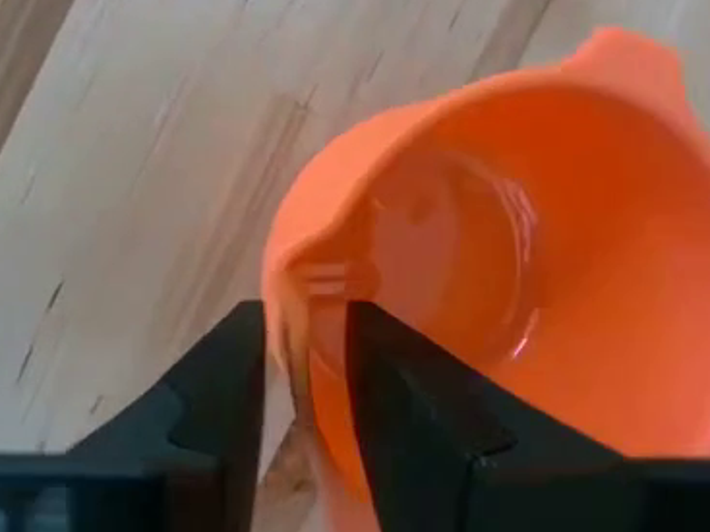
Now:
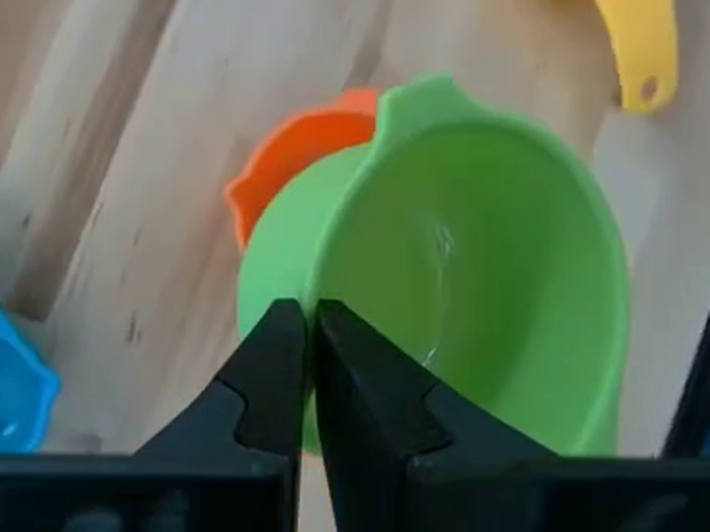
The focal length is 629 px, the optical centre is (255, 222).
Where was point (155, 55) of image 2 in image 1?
out of view
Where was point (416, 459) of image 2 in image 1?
on the gripper
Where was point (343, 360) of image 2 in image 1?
on the gripper
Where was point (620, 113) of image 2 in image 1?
out of view
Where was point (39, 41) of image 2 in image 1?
out of view
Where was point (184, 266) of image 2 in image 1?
[148, 352]
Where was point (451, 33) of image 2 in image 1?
out of view
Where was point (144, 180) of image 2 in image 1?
[77, 176]
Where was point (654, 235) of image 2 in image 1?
out of view
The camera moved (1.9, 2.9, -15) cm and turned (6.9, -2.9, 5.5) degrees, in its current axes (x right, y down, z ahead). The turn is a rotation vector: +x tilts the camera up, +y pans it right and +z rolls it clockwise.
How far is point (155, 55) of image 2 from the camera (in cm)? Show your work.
In image 1: out of view, so can't triangulate
Depth ≈ 29.1 cm
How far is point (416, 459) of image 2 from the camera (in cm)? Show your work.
In image 1: it moves with the camera, so can't triangulate
Depth ≈ 5.8 cm
